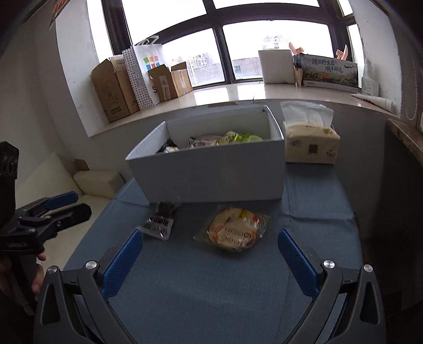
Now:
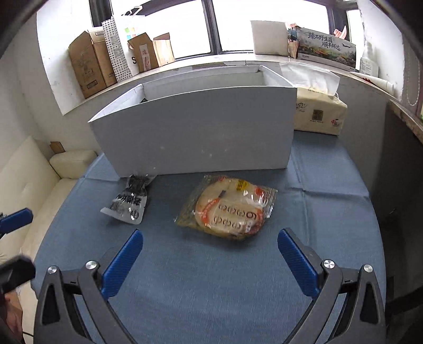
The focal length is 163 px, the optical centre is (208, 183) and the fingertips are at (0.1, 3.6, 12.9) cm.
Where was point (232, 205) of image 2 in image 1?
[234, 228]
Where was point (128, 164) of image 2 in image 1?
[158, 193]
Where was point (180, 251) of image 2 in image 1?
[196, 259]
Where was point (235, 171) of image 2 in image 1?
[241, 201]
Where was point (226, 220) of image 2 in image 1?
[229, 238]
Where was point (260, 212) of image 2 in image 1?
[254, 233]
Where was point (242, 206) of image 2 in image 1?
[241, 228]
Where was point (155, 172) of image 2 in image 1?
[179, 200]
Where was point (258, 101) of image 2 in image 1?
[255, 151]
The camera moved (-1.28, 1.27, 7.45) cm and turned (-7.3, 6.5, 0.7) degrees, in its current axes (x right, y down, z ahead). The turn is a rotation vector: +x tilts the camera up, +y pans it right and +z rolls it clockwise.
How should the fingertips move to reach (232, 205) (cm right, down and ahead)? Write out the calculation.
Same point in image 1: (234, 228)
Lens distortion: too large to triangulate
Estimated depth ≈ 16.8 cm
Right of the camera = (x - centre x) · depth / focal length = (232 - 208) · 16.8 / 163 = 2.5 cm
Down from the camera = (y - centre y) · depth / focal length = (205 - 183) · 16.8 / 163 = 2.3 cm
Offset = (right, down, depth) - fingertips = (2.5, 2.3, 16.8) - (0.1, 3.6, 12.9) = (2.4, -1.3, 3.9) cm
Would closing now pinch that exact spot? no
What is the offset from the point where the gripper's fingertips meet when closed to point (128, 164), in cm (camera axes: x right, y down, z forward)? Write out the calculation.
Same point in image 1: (158, 193)
Lens distortion: small
With the camera's turn undone = (158, 193) rotated by (7.3, -6.5, -0.7) degrees = (137, 173)
Disparity in x = 137 - 128 = 9 px, too small to triangulate
Estimated depth ≈ 24.0 cm
Right of the camera ≈ -12.9 cm
Down from the camera ≈ -3.1 cm
Offset = (right, down, depth) - fingertips = (-12.9, -3.1, 24.0) - (0.1, 3.6, 12.9) = (-13.0, -6.7, 11.1) cm
Would closing now pinch that exact spot? no
